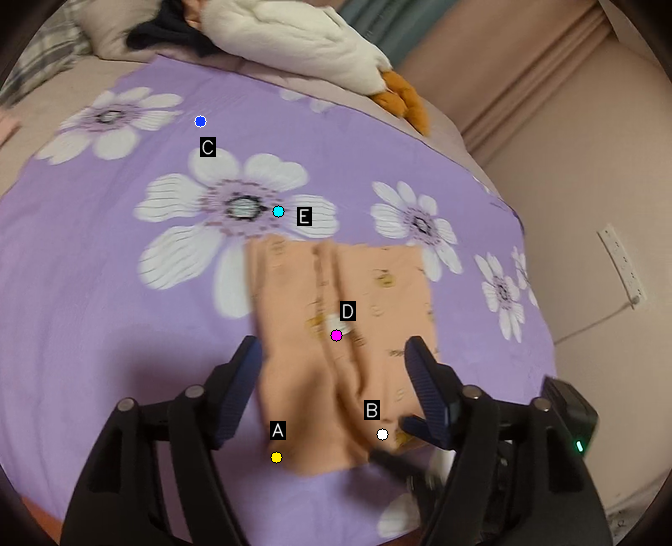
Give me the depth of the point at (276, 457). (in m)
roughly 0.158 m
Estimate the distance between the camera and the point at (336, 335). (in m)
roughly 0.227 m
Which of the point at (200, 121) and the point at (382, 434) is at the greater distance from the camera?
the point at (200, 121)
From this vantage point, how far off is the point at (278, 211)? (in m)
roughly 0.300 m
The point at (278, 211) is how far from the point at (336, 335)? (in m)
roughly 0.166 m
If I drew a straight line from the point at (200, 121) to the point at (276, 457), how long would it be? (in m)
roughly 0.445 m
